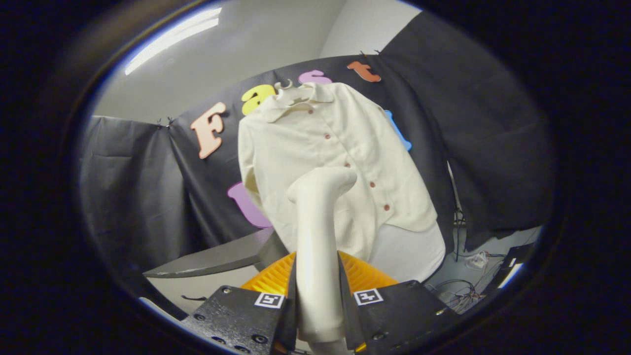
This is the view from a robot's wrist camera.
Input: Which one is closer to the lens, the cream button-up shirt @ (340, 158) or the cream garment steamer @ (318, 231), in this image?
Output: the cream garment steamer
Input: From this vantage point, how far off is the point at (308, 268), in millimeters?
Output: roughly 100mm
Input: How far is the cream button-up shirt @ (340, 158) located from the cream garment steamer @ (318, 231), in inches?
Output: roughly 11.6in
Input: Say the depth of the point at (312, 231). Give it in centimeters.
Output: roughly 12.4cm
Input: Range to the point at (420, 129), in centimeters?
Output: roughly 71.4cm
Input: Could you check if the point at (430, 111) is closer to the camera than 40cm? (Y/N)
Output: N
